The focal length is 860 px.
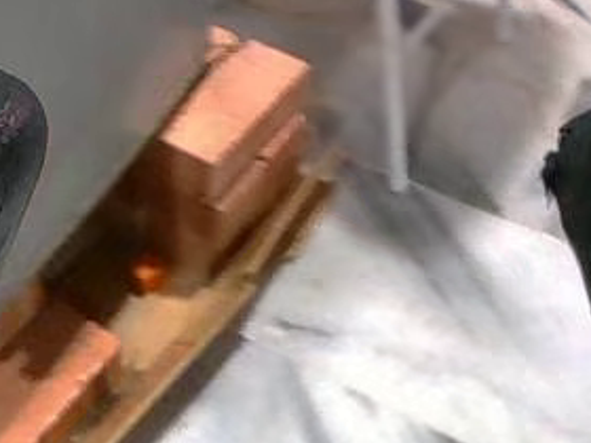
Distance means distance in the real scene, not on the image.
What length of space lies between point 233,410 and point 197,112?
310 millimetres

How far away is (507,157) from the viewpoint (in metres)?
1.191

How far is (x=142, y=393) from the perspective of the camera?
851 millimetres

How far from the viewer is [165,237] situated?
978 mm

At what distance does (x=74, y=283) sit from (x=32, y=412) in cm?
18.9

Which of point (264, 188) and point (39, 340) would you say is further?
point (264, 188)

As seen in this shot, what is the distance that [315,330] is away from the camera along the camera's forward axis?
0.978 metres

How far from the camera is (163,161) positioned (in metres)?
0.896

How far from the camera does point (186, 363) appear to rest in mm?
859

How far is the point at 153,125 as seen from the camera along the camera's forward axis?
2.821 feet

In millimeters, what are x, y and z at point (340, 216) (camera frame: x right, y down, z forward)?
(55, -8, 1091)

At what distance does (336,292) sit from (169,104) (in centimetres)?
29.8

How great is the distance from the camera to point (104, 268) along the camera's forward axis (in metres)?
0.986

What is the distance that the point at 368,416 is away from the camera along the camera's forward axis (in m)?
0.921

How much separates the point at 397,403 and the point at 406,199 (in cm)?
28.9

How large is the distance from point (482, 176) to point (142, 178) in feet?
1.562

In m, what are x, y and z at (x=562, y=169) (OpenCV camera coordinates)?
(0.033, -0.007, 0.111)

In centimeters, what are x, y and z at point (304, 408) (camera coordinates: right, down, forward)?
(0.8, 18.9, 91.9)

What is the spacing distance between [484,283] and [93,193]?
490mm
